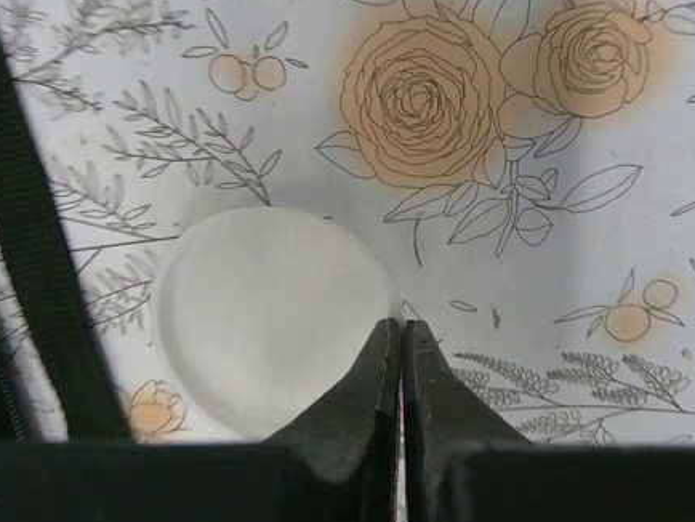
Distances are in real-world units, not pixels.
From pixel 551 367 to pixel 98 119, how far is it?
134 mm

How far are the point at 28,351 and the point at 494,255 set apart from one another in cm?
13.5

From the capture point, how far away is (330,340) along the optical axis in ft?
0.548

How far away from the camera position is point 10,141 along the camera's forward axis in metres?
0.170

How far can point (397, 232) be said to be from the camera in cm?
16.0

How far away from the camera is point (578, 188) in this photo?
0.149 metres

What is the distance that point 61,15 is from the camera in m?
0.160

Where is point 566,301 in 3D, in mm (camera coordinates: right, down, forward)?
(57, 11, 158)

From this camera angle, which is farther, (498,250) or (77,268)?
(77,268)

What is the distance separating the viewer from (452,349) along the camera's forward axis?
0.167 meters

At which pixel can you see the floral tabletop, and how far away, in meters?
(657,188), 0.146 meters

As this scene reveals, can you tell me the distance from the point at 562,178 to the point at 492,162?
0.70 inches

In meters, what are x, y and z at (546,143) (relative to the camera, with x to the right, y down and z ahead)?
(0.048, -0.029, 0.148)

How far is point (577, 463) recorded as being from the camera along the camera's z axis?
0.106 feet

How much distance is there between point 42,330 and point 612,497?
182 mm

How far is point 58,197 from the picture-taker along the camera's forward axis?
174mm

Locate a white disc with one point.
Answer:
(269,321)

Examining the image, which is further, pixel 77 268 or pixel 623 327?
pixel 77 268
